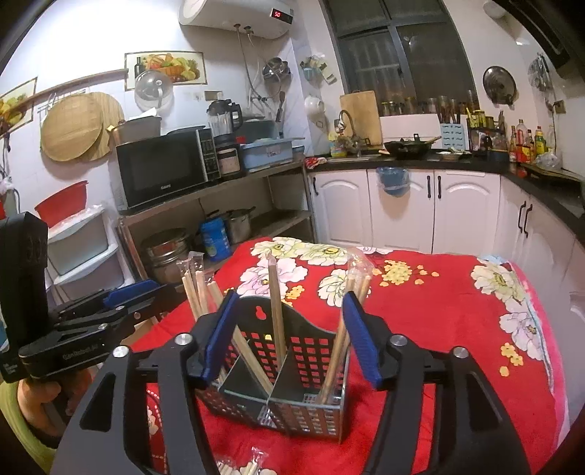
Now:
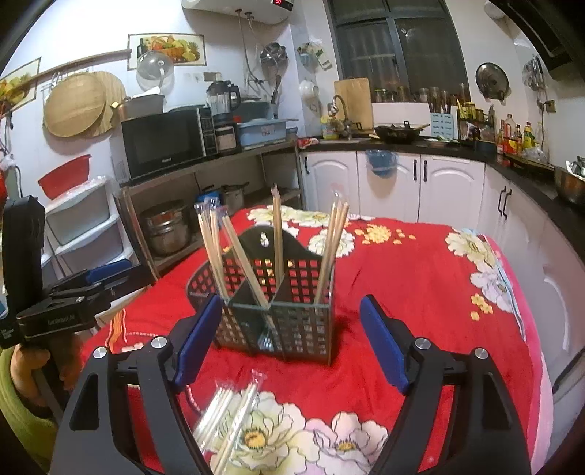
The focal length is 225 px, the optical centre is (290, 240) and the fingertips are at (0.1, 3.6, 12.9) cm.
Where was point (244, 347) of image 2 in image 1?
[244, 420]
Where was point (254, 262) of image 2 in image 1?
[250, 335]
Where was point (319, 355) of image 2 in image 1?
[327, 435]
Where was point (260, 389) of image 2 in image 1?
[262, 467]
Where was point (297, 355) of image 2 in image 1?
[303, 433]
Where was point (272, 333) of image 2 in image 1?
[274, 417]
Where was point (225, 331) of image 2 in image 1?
[221, 405]
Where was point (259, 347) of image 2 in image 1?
[260, 422]
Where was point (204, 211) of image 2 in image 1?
[188, 271]
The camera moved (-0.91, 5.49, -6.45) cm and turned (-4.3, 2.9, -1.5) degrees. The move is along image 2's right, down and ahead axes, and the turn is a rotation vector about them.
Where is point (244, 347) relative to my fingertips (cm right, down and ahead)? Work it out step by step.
Same point in image 1: (244, 420)
Lens distortion: too large to triangulate
Depth by eye ≈ 28.2 cm
Right of the camera ≈ -6.3 cm
Down from the camera ≈ 14.8 cm
From the fingertips = (right, down, depth) − fingertips = (-6.3, 14.8, 28.2) − (0.1, 3.6, 12.9) = (-6.4, 11.2, 15.3) cm
Between the fingers? no
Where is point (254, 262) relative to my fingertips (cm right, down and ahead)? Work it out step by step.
Same point in image 1: (250, 335)
Lens distortion: too large to triangulate
Depth by eye ≈ 29.5 cm
Right of the camera = (x − centre x) × depth / focal length = (254 − 290) × 29.5 / 225 = -4.7 cm
Down from the camera = (y − centre y) × depth / focal length = (262 − 240) × 29.5 / 225 = 2.9 cm
From the fingertips = (right, down, depth) − fingertips = (-4.7, 2.9, 29.5) − (0.1, 3.6, 12.9) = (-4.8, -0.7, 16.6) cm
Between the fingers? no
